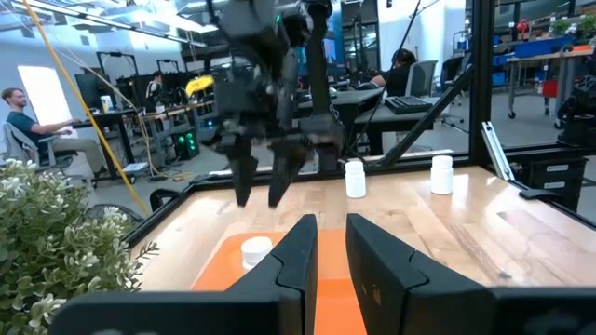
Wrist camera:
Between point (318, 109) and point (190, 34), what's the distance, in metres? I get 4.65 meters.
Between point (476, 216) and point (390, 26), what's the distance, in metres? I get 3.95 meters.
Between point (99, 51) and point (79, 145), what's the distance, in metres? I get 1.37 meters.
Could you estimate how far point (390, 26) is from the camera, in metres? I'd say 3.84 meters.
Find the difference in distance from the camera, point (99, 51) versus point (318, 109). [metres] Depth difference is 3.48 meters.
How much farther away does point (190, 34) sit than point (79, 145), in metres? Close to 0.75 meters.
